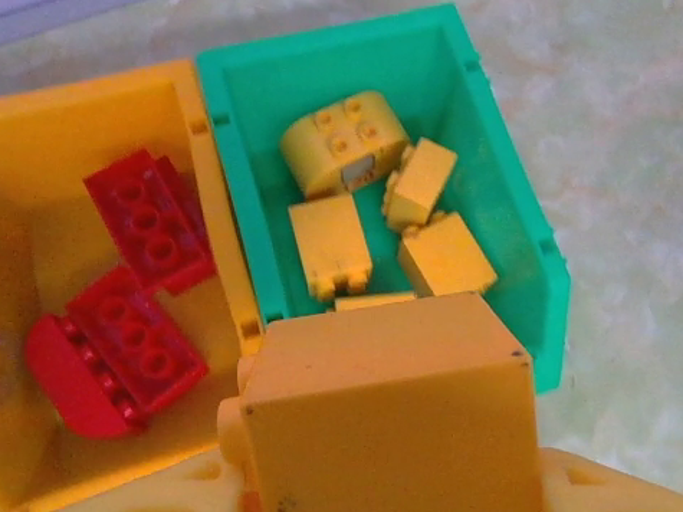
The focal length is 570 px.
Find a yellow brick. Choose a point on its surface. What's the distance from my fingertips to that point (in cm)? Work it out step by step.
Where the fingertips would meet: pixel (393, 443), depth ≈ 9.5 cm
Yellow brick: pixel (337, 263), depth ≈ 26.5 cm
Forward = object depth - fingertip depth = 26.5 - 9.5 = 17.0 cm
Right of the fingertips ≈ -2.4 cm
Down from the fingertips ≈ -3.1 cm
Straight-line distance = sqrt(forward^2 + right^2 + down^2) = sqrt(17.0^2 + (-2.4)^2 + (-3.1)^2) = 17.4 cm
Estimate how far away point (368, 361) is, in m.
0.08
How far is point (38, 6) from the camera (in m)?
0.35
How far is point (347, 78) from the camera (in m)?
0.27
